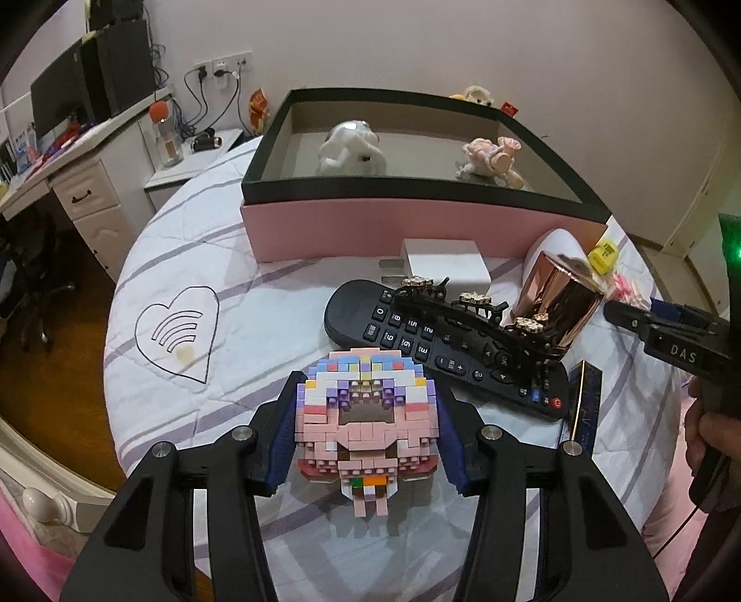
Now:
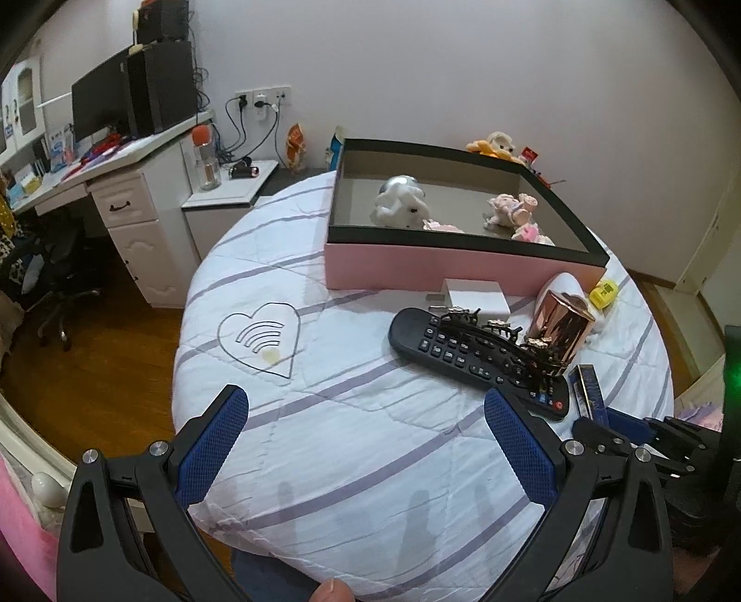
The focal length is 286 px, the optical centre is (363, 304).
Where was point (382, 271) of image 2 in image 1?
[318, 234]
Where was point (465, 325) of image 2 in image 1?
[428, 302]
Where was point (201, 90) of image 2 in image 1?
[159, 67]
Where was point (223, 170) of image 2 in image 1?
[186, 144]
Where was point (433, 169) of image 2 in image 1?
[395, 116]
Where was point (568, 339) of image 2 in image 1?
[570, 319]
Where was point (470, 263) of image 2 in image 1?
[436, 218]
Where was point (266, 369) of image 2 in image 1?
[181, 372]
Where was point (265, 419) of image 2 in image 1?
[179, 436]
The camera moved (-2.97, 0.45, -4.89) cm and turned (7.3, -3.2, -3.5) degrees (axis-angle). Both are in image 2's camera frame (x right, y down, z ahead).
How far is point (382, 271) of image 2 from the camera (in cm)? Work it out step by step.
Match in image 1: (318, 234)
Lens distortion: small
With the camera's turn undone = (318, 234) rotated by (-7.3, 3.2, 3.5) degrees = (338, 270)
Disparity in x = 338 - 382 = -44 px
Pixels from centre = 338 - 363 = -25 px
Depth = (focal length · move right - pixels from centre · move ahead) / disparity = (286 · (-2.97) - (-25) · (-4.89)) / (-44) = (-849.42 - 122.25) / (-44) = -971.67 / (-44) = 22.1 cm
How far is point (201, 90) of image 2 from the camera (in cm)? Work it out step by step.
Match in image 1: (159, 67)
Lens distortion: too large to triangulate
Depth by eye ≈ 82.8 cm
